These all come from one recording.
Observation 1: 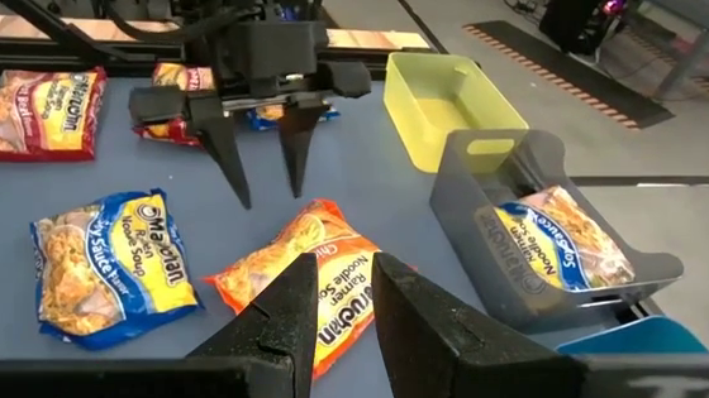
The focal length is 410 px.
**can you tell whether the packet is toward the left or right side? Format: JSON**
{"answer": "left"}

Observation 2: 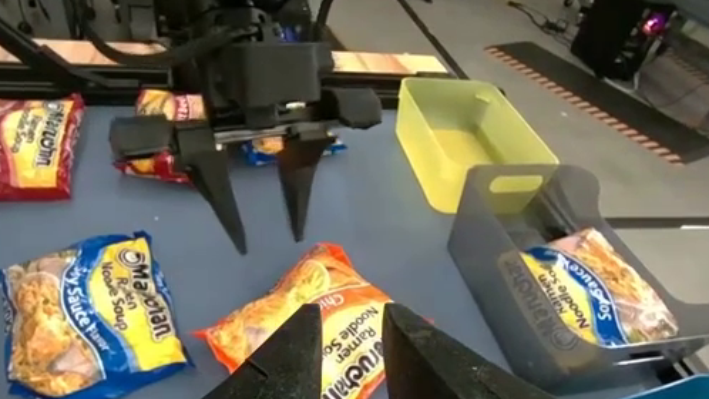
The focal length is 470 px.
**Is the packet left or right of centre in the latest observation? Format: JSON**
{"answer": "left"}

